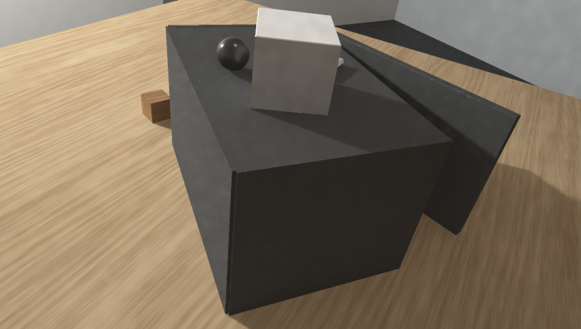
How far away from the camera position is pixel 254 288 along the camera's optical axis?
42.5cm

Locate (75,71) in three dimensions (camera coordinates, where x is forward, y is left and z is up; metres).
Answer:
(0.829, 0.430, 0.186)

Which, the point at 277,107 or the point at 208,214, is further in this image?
the point at 208,214

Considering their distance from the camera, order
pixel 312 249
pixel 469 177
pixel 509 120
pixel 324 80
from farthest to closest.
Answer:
pixel 469 177
pixel 509 120
pixel 312 249
pixel 324 80

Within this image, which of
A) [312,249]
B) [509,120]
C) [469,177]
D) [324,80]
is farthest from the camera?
[469,177]

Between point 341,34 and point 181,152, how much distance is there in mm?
292

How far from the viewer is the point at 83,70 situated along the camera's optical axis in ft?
2.742

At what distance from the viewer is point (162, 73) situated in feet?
2.850

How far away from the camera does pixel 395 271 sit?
51.4 cm

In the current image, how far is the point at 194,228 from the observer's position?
531 millimetres

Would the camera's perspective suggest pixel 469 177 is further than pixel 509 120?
Yes

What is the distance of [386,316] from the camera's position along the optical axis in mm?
461

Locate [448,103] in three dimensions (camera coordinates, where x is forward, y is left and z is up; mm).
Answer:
(519, -198, 77)

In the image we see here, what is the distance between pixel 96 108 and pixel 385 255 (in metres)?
0.554

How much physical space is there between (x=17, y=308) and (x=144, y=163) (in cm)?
26.0

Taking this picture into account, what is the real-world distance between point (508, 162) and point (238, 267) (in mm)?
579

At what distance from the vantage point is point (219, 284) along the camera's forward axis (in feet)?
1.461

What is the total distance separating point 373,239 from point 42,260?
371 millimetres

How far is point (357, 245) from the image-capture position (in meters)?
0.451

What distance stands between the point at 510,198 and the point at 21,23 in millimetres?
2511

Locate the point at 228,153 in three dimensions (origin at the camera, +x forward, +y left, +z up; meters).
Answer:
(0.343, 0.051, 0.009)

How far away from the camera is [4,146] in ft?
2.021

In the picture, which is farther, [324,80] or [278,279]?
[278,279]
